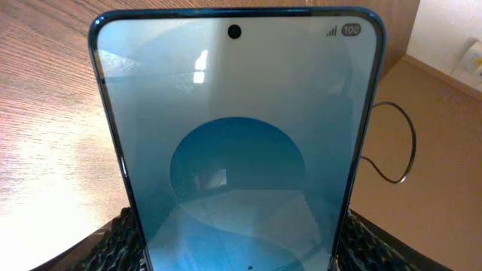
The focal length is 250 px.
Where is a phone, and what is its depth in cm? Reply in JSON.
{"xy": [236, 86], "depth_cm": 6.9}
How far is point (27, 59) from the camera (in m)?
0.16
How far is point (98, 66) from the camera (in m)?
0.07
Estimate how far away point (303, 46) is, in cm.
6.4
